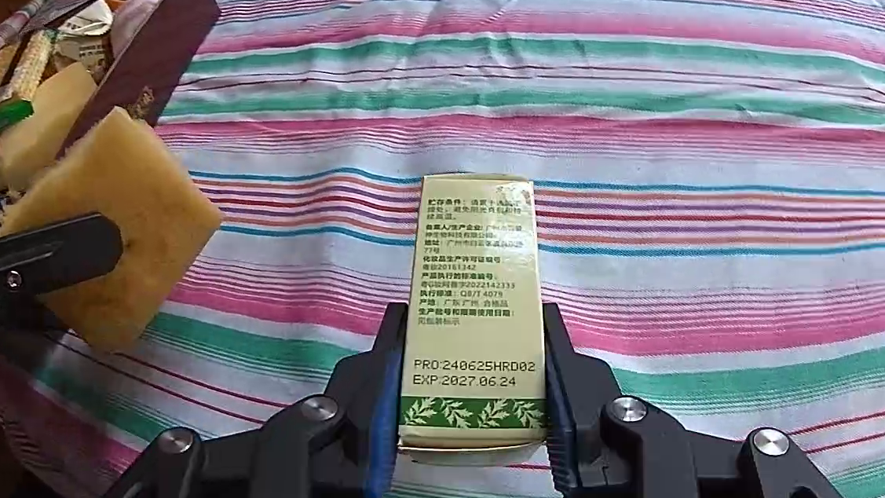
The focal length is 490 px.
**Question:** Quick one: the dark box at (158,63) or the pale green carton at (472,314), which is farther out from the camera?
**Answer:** dark box

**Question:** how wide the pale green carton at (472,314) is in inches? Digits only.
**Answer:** 1.1

